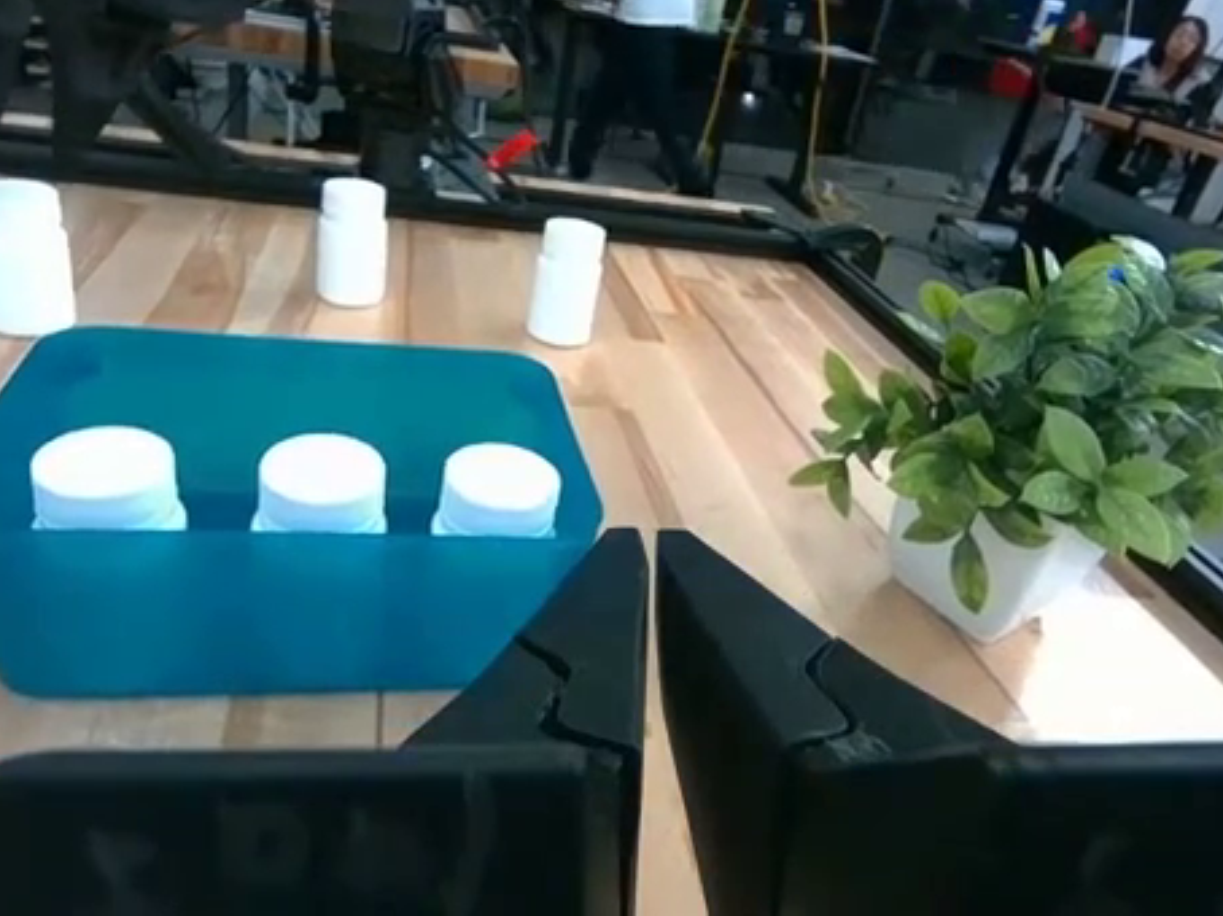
[request] Would moving the gripper rightward in the image take it from the plant at (x=1089, y=421) toward the smooth round white bottle cap at (x=324, y=470)?
[reply] no
[request] Moving a pointer leftward across the image, is the plant at (x=1089, y=421) reached after the smooth round white bottle cap at (x=324, y=470)?
[reply] no
